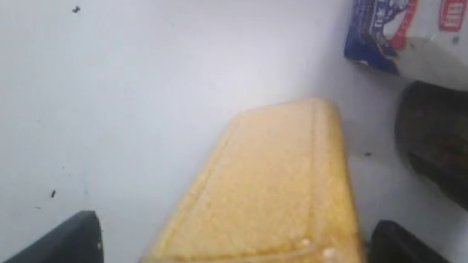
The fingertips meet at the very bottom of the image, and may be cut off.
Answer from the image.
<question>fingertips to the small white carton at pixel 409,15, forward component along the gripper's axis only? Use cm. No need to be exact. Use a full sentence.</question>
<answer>The small white carton at pixel 409,15 lies ahead of the gripper tips, along the gripper axis, by 5 cm.</answer>
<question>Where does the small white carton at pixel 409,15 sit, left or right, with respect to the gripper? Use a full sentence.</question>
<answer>From the hand's current position, the small white carton at pixel 409,15 is to the right.</answer>
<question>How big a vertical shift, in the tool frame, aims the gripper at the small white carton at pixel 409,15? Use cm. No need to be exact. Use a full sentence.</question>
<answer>The gripper's vertical error to the small white carton at pixel 409,15, expressed in its own frame, is 7 cm up.</answer>
